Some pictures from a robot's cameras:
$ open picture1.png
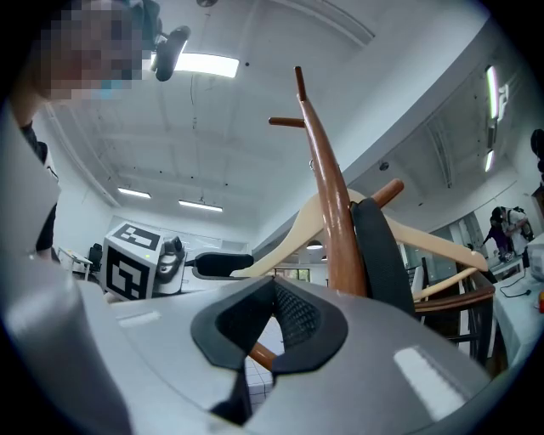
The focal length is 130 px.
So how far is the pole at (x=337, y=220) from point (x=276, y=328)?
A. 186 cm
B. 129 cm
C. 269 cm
B. 129 cm
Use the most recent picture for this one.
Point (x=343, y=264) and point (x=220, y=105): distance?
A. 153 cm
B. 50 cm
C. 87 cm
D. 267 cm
D. 267 cm
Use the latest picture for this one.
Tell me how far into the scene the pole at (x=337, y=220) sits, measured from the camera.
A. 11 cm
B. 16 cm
A. 11 cm
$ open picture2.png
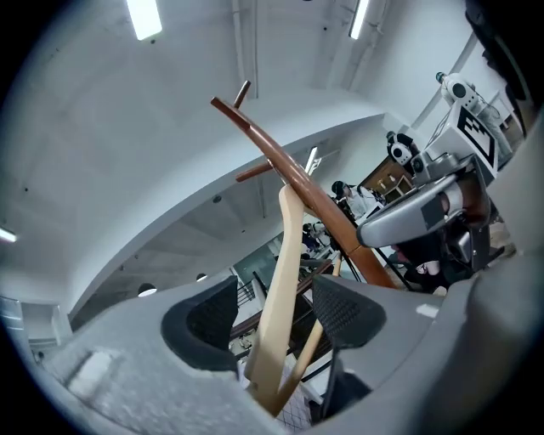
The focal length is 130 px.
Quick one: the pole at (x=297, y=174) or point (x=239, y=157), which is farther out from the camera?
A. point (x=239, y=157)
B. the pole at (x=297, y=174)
A. point (x=239, y=157)
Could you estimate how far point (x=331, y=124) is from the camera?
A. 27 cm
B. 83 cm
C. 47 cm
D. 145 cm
D. 145 cm
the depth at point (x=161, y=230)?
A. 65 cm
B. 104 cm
B. 104 cm
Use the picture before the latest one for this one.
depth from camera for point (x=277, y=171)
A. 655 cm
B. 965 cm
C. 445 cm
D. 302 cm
D. 302 cm
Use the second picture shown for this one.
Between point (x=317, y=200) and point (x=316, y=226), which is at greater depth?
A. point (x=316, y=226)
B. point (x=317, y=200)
A. point (x=316, y=226)
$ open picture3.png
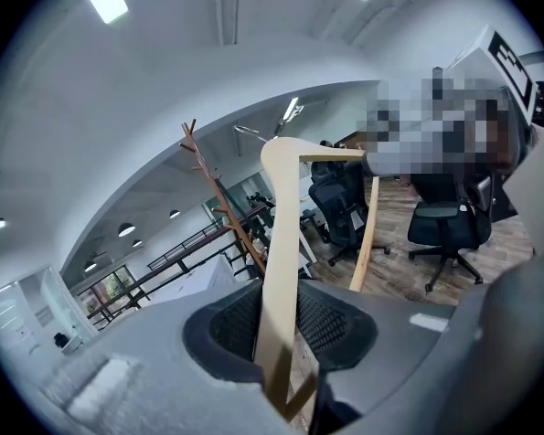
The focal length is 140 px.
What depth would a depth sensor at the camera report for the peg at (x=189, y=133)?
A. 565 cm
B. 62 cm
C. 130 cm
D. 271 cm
B. 62 cm
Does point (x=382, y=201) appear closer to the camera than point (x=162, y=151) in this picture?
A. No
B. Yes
A. No
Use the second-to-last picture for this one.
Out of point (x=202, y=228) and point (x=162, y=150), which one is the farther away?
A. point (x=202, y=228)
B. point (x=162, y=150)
A. point (x=202, y=228)
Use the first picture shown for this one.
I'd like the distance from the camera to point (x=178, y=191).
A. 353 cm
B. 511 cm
A. 353 cm
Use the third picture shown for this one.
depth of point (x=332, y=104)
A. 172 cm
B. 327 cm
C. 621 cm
B. 327 cm
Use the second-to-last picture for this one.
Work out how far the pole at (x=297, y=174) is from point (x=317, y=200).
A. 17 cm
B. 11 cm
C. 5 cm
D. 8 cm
C. 5 cm
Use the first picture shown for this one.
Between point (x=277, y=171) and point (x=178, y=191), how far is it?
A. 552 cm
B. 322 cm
B. 322 cm
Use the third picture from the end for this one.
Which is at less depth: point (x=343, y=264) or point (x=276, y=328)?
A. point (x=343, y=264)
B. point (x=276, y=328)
A. point (x=343, y=264)
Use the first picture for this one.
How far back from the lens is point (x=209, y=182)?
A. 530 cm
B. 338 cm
B. 338 cm
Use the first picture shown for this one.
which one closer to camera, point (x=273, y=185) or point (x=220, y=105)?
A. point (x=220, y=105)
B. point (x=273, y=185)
A. point (x=220, y=105)
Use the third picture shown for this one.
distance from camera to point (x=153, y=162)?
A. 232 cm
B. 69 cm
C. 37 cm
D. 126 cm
D. 126 cm
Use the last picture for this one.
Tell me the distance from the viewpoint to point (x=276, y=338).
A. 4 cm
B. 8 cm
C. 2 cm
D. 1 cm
B. 8 cm
